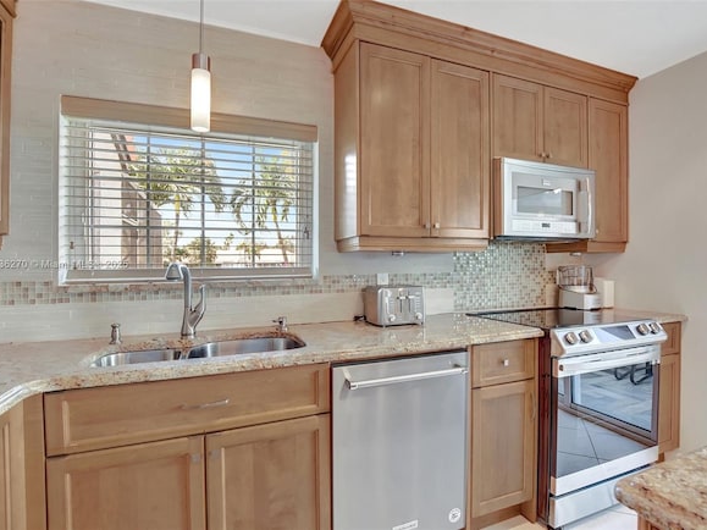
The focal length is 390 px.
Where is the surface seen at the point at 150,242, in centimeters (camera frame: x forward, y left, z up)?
(194, 99, 11)

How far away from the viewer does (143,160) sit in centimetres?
194

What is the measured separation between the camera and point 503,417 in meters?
1.84

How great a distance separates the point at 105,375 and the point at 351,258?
132 cm

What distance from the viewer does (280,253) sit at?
218cm

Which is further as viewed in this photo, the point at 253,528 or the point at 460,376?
the point at 460,376

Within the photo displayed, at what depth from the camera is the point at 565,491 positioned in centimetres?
186

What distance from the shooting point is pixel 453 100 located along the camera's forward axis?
207 cm

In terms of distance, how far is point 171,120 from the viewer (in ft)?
6.34

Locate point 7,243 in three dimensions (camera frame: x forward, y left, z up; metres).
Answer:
(1.70, 1.47, 0.09)

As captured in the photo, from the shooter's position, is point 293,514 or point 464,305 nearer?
point 293,514

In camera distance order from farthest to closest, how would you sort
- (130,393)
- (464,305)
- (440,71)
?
(464,305) → (440,71) → (130,393)

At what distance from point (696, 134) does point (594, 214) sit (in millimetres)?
691

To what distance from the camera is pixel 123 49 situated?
1869 millimetres

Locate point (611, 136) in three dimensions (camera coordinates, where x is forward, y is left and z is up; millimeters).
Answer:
(2561, -1719, 860)

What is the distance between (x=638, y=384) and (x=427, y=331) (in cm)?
129

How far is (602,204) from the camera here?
2558 millimetres

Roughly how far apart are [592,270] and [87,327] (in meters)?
3.20

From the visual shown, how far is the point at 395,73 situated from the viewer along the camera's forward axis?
195 cm

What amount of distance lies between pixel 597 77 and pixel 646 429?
2.15 m

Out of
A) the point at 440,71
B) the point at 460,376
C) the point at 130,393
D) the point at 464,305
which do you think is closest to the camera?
the point at 130,393

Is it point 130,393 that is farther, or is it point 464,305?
point 464,305

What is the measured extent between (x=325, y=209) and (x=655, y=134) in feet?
7.19
